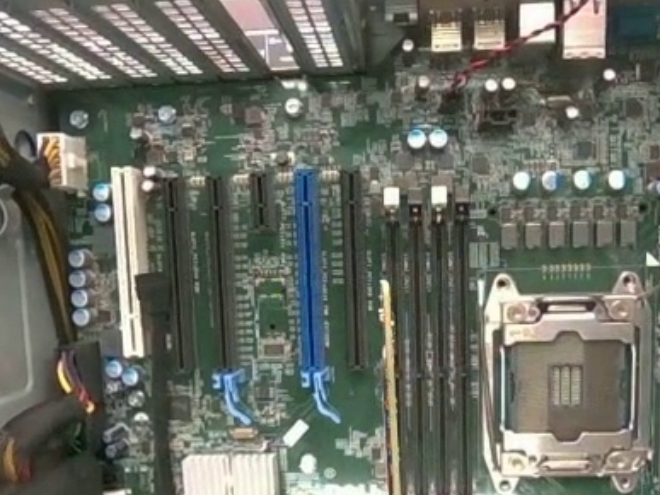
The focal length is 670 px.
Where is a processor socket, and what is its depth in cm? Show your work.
Location: (565, 361)
Edges: (566, 295), (568, 477)
Span in the image = √((568 − 566)² + (477 − 295)²) = 182 px
Actual span ≈ 8.4 cm
Distance from the camera = focal length × actual span / span in the image = 670 × 8.4 / 182 = 30.9 cm
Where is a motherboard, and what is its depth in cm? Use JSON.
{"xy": [469, 306], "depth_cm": 30.8}
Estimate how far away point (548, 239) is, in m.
0.30
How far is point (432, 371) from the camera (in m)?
0.31
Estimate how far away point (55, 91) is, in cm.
30.9
